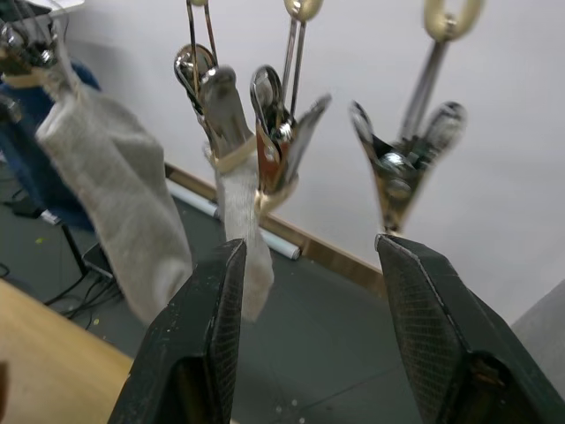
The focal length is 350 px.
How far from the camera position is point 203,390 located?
62 mm

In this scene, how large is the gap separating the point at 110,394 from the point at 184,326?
260 mm

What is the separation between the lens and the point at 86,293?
98.3 cm

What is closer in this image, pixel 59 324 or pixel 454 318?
pixel 454 318

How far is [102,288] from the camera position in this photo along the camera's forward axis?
1001 mm

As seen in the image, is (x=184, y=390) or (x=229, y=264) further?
(x=229, y=264)

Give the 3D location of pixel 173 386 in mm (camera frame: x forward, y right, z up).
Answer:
(57, -18, -28)

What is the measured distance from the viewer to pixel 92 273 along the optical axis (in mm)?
1028

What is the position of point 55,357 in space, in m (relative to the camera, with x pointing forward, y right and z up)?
(0.282, -0.184, -0.117)

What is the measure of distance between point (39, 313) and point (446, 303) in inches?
13.81

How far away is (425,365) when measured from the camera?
0.231 feet

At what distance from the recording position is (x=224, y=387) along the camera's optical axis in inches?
2.69

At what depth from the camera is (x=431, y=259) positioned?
0.08 m

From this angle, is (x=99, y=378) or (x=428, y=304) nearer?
(x=428, y=304)

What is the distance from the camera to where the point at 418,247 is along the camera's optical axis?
86 mm

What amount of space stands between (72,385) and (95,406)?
2.7cm

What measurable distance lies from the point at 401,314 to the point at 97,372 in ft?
0.92

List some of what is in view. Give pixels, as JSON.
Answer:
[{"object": "clips", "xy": [402, 172]}]
